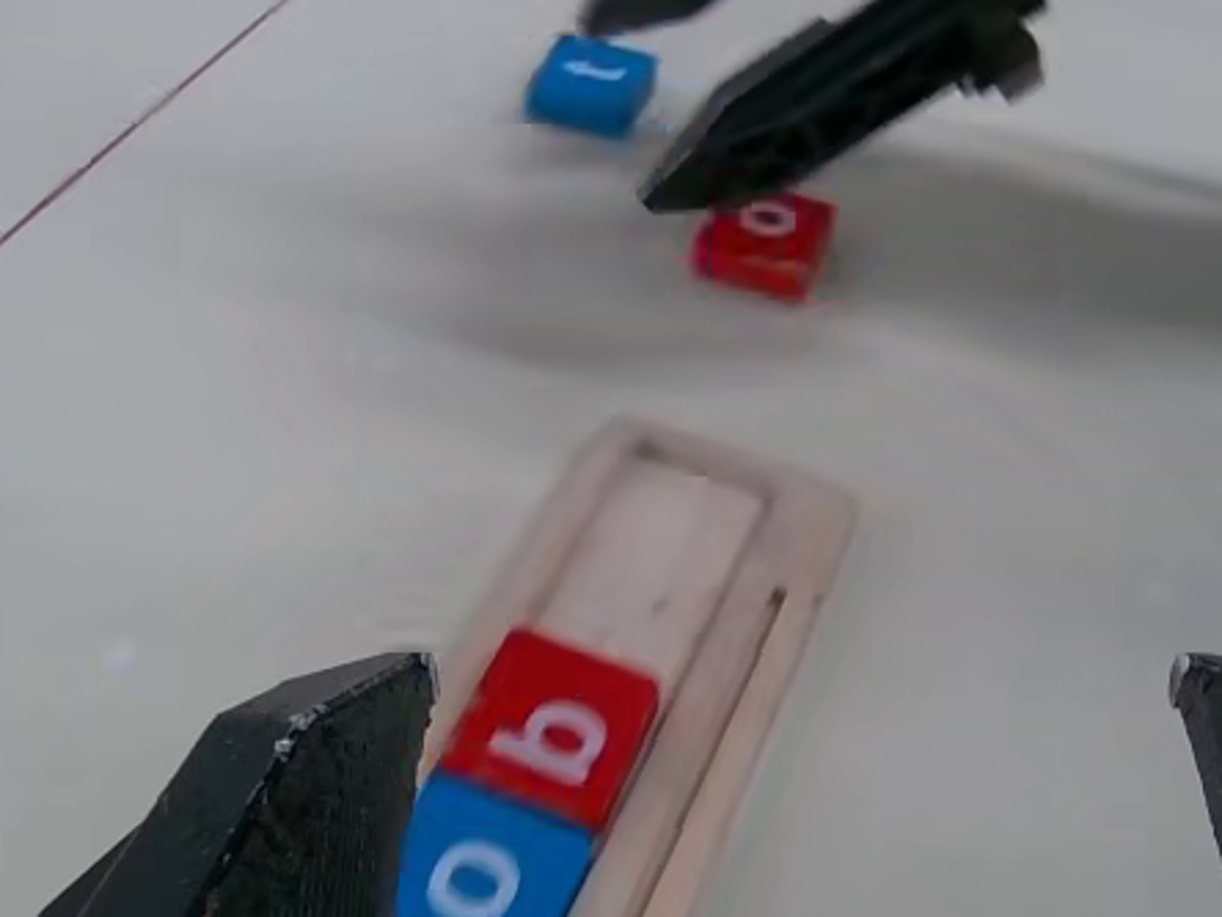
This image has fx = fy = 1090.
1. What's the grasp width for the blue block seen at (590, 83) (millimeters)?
31 millimeters
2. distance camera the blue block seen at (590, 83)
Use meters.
0.289 meters
